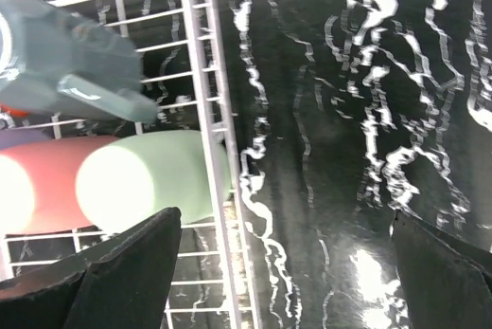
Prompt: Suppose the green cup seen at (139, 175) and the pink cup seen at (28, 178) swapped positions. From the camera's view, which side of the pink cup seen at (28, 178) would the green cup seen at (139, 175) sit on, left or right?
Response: left

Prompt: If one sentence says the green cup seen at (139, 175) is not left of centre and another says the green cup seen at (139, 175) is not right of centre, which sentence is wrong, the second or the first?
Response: the first

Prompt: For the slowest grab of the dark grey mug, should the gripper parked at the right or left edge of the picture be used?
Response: right

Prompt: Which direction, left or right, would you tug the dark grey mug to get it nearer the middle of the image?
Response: right

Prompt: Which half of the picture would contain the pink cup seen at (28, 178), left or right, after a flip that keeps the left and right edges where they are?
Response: left

